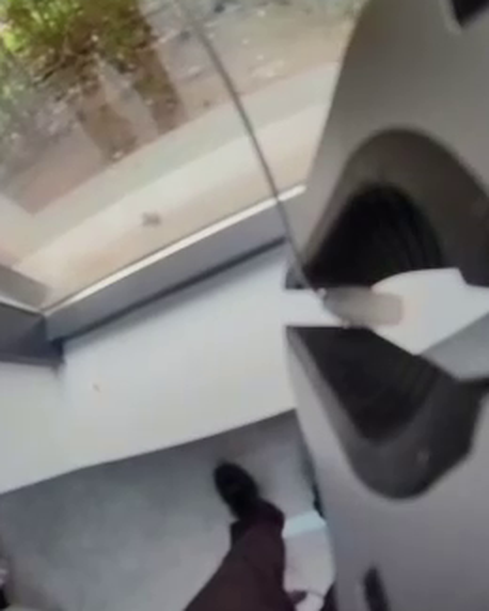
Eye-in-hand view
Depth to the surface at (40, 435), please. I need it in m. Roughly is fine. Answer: about 0.44 m
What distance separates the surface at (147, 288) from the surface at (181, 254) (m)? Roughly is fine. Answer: about 0.10 m
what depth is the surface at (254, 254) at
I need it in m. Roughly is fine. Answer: about 0.58 m
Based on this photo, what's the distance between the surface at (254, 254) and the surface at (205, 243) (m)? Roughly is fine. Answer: about 0.10 m
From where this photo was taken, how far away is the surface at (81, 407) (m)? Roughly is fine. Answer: about 0.55 m
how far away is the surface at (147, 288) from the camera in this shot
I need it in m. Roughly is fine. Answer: about 0.55 m
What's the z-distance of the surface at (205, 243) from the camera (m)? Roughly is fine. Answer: about 0.56 m
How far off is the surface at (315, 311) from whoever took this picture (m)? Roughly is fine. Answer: about 0.56 m
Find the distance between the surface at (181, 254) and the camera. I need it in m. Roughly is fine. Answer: about 0.56 m
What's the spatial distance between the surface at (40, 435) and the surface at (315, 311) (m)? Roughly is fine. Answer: about 0.61 m
